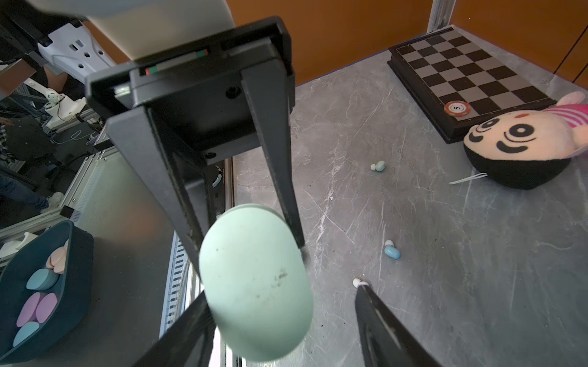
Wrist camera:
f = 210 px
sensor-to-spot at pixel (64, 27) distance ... 297 millimetres.
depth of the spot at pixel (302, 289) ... 78 millimetres.
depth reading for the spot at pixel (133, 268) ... 441 millimetres.
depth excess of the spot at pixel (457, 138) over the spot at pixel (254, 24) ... 285 millimetres.
